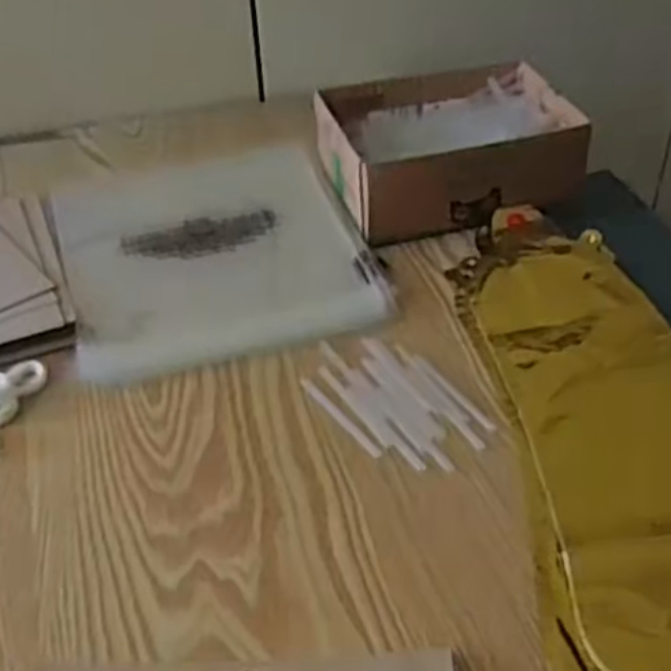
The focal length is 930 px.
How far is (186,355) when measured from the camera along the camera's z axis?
62.1 cm

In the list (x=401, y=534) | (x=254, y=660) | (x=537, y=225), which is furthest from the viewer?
(x=537, y=225)

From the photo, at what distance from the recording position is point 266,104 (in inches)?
35.28

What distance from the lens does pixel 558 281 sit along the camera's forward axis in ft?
2.13

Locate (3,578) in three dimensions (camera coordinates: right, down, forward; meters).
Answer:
(-0.171, 0.126, 0.487)

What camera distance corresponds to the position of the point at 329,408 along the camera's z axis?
0.57 metres

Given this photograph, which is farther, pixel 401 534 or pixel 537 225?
pixel 537 225

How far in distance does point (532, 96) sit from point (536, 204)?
113mm

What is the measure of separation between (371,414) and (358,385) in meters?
0.03

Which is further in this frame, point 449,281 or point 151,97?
point 151,97

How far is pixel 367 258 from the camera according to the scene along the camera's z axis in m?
0.68

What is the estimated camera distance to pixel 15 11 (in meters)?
1.00

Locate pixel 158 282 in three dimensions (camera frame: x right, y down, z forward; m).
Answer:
(-0.126, -0.038, 0.669)

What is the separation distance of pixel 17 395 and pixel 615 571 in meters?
0.37

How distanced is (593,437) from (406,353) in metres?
0.14

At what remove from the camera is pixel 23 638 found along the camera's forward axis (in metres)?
0.46

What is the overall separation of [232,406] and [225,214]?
199mm

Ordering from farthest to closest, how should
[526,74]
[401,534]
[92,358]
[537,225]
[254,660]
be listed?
[526,74] > [537,225] > [92,358] > [401,534] > [254,660]

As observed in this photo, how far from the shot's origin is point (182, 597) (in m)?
0.47

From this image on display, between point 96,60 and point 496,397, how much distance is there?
0.70m

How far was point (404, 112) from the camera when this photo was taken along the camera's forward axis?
76.6 cm

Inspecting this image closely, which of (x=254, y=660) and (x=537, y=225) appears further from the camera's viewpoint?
(x=537, y=225)

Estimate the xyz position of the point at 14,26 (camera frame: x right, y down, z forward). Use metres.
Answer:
(-0.342, -0.330, 1.015)
